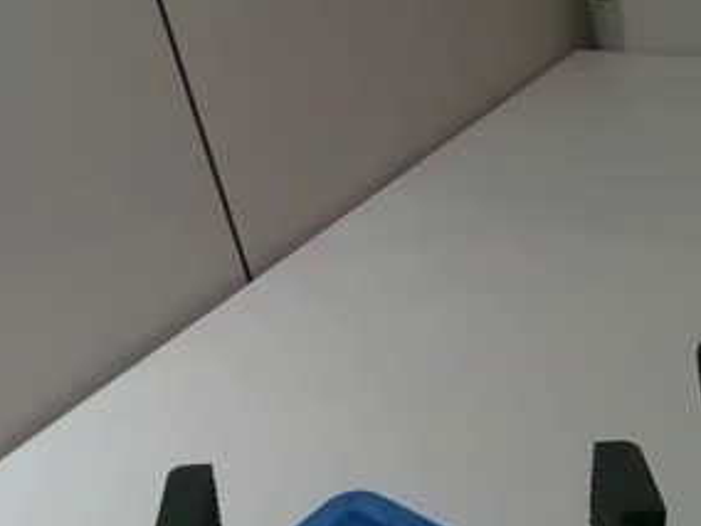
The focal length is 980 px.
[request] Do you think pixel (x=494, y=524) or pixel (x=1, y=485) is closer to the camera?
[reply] Pixel (x=494, y=524) is the nearer one.
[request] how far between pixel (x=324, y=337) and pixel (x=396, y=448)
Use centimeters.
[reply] Close to 11.3 cm.
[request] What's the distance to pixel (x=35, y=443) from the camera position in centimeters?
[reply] Pixel (x=35, y=443) sits about 54.2 cm away.
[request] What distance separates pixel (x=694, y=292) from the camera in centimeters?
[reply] I'd estimate 53.4 cm.
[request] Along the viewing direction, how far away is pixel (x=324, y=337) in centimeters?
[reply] Looks like 57.7 cm.
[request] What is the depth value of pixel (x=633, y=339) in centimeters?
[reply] 51.3 cm, roughly.
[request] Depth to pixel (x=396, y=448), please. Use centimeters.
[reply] 48.1 cm or so.
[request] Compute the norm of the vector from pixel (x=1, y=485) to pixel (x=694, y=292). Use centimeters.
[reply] Roughly 38.2 cm.
